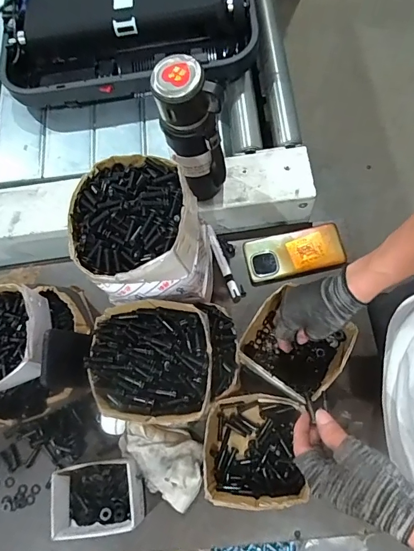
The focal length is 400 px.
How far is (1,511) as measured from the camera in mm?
620

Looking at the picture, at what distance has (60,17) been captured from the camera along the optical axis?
0.718 metres

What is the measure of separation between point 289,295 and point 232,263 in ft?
0.543

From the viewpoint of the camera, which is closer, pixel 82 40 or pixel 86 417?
pixel 86 417

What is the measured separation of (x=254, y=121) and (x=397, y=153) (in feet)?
3.981

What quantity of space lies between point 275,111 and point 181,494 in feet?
2.179

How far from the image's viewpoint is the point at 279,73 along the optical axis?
0.735 meters

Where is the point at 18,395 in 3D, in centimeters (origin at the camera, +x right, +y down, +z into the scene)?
(-28.7, 18.3, 60.2)

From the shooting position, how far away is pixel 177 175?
47.9 cm

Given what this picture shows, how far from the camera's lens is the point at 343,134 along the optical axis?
1627mm

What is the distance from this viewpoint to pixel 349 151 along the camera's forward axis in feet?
5.440

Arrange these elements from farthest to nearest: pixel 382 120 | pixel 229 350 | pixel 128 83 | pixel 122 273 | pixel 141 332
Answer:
pixel 382 120 > pixel 128 83 > pixel 229 350 > pixel 141 332 > pixel 122 273

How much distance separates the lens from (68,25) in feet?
2.383

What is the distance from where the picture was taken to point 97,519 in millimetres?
582

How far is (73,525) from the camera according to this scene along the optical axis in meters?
0.588

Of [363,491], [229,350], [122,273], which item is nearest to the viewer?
[363,491]

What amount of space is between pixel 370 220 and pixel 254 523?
1.137 metres

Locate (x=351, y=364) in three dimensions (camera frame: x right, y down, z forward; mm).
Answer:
(231, 141, 631)

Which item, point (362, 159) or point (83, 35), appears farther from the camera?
point (362, 159)

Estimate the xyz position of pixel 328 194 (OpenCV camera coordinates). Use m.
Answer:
(0.431, -0.287, 1.406)

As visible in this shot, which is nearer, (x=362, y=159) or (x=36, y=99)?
(x=36, y=99)

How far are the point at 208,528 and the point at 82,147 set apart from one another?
0.680 meters

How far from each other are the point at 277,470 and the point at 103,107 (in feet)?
2.276
